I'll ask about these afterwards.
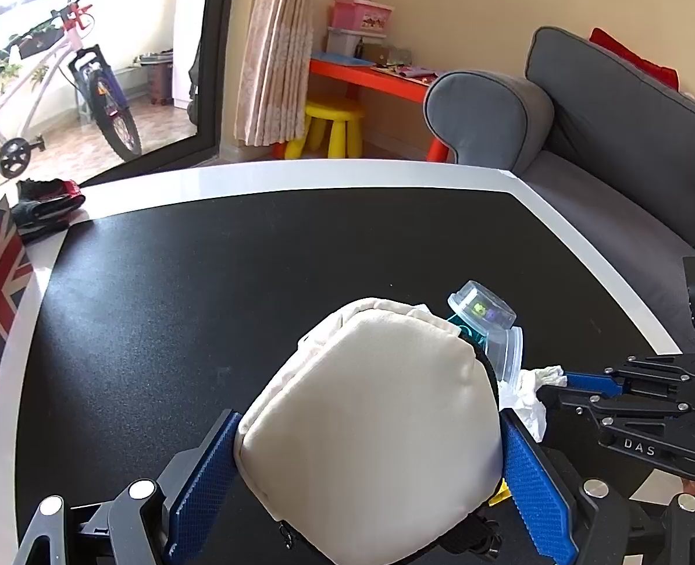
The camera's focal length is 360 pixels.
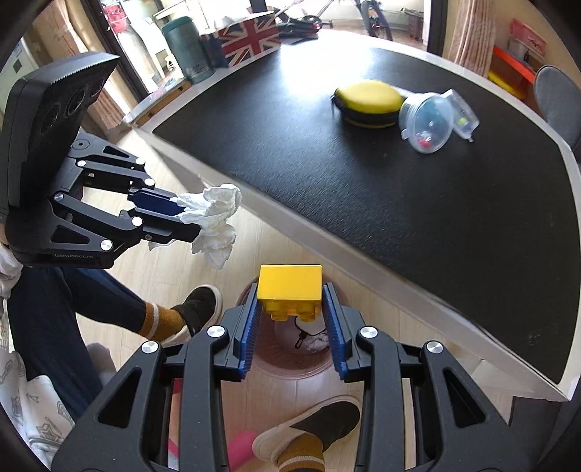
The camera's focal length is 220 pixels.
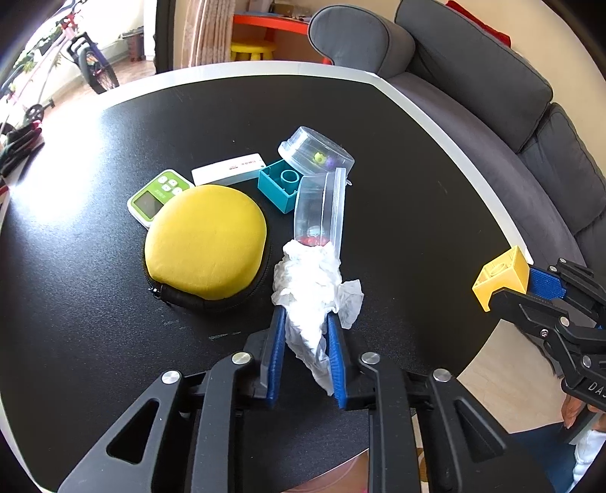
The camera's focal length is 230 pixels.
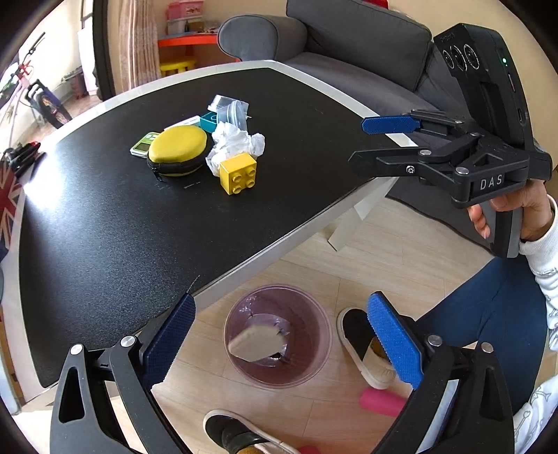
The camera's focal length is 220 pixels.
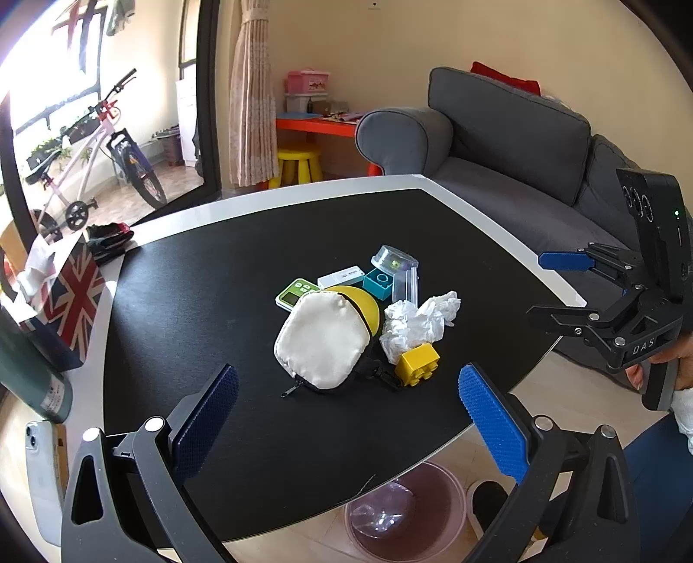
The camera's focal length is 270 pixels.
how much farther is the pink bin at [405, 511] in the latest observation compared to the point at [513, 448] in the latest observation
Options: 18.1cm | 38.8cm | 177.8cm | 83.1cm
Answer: 38.8cm
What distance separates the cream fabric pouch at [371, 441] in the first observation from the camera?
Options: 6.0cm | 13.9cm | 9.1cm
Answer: 9.1cm
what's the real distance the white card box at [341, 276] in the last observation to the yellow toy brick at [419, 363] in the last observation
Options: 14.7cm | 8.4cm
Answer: 14.7cm
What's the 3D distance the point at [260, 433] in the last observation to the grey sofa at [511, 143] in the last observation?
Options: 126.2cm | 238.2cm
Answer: 126.2cm
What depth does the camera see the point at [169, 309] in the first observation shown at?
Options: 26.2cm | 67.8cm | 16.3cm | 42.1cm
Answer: 26.2cm
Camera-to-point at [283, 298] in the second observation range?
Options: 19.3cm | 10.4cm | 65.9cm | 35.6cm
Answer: 10.4cm
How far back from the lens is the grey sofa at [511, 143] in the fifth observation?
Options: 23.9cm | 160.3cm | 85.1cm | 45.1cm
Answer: 85.1cm
